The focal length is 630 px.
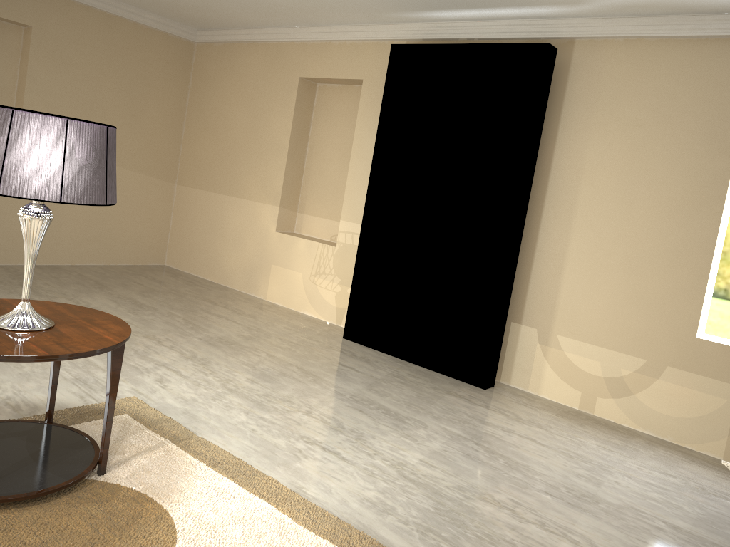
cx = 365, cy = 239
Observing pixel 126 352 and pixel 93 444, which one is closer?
pixel 93 444

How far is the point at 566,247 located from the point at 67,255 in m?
4.24

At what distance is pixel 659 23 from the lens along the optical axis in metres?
3.59

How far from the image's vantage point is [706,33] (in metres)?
3.44

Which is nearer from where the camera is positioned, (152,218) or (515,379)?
(515,379)

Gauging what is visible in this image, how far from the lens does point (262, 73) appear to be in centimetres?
563

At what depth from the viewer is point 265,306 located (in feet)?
17.3

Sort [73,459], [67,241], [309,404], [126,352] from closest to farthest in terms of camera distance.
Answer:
[73,459] < [309,404] < [126,352] < [67,241]

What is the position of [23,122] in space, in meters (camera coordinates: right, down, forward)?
(-0.97, -0.33, 1.80)

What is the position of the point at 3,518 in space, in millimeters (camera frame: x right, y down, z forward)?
(-1051, 811, 1837)

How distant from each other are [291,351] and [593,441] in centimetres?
187

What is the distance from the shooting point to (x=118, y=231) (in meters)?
5.95

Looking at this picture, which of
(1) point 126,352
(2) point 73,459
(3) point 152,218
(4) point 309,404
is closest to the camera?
(2) point 73,459

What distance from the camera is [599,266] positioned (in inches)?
149

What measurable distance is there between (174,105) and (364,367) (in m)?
3.57

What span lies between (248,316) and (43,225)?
2886 millimetres

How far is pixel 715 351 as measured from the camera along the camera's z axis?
11.2ft

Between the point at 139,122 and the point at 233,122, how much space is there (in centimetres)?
90

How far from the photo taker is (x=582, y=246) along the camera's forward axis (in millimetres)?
3860

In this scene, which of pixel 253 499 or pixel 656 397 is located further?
pixel 656 397

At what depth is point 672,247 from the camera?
11.6ft

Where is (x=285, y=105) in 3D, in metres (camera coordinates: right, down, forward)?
(-0.69, -1.16, 5.45)

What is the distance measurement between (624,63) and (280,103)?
287 cm
